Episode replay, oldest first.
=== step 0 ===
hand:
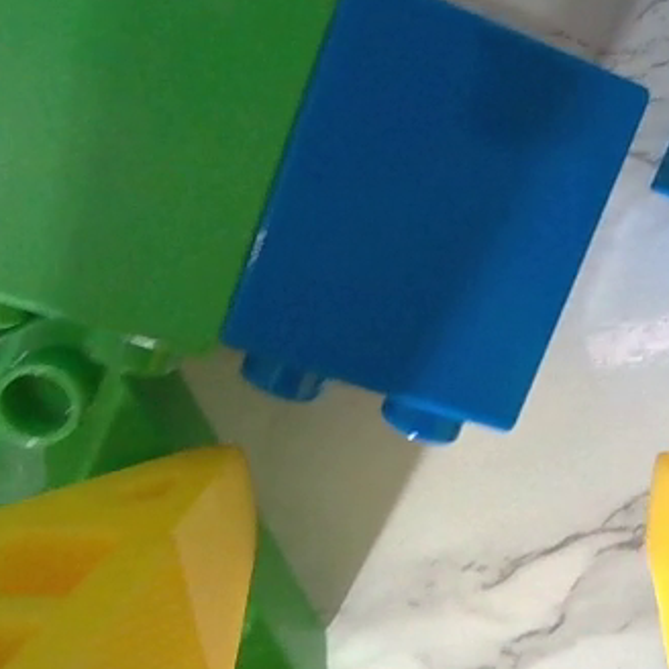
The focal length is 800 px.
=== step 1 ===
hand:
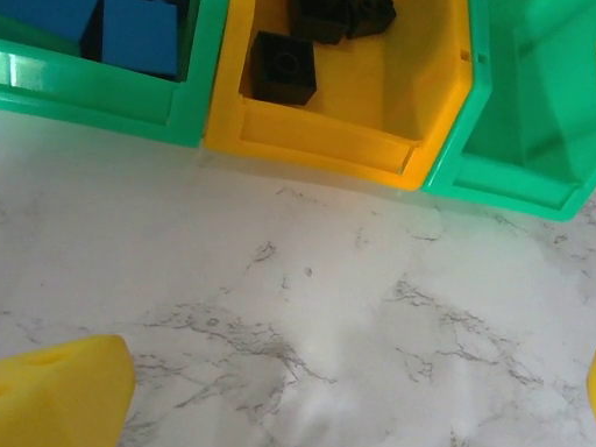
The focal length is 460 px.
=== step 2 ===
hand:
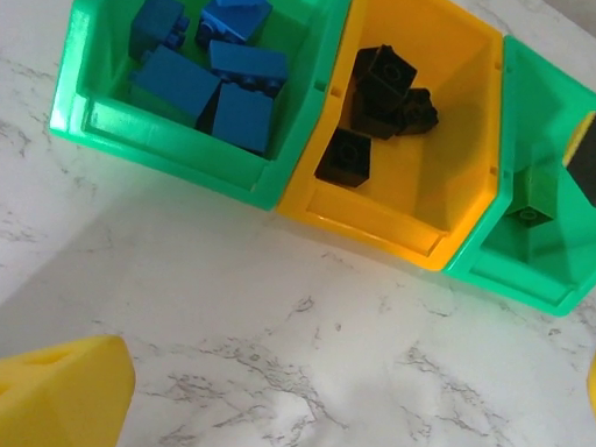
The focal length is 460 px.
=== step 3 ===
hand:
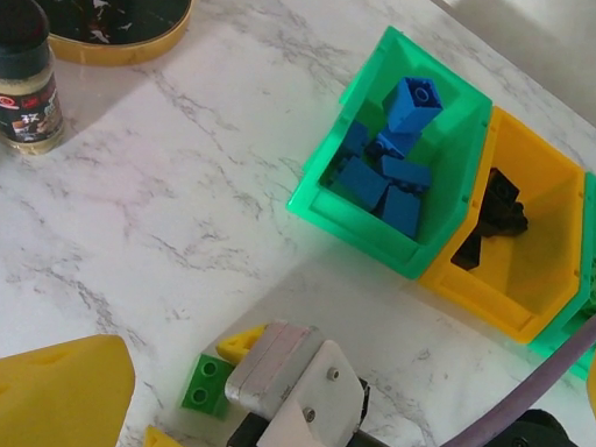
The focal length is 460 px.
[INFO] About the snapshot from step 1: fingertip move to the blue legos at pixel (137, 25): Left: 11 cm, up: 5 cm, forward: 16 cm
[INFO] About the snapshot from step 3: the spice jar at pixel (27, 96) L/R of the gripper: Left
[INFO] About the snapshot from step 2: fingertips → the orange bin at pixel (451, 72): 32 cm
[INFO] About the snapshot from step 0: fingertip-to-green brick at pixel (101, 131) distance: 6 cm
